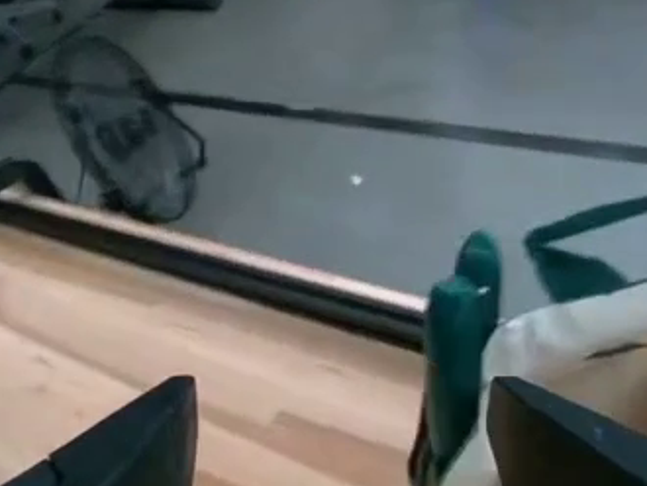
[request] Still short of the handle at column 577, row 277 after the jaws advance 3.2 inches straight ahead? Write 1 for yes and 0 for no.
[reply] 1
[request] pointing line of jaws within 1.8 inches of the handle at column 577, row 277
Write 1 for yes and 0 for no.
[reply] 0
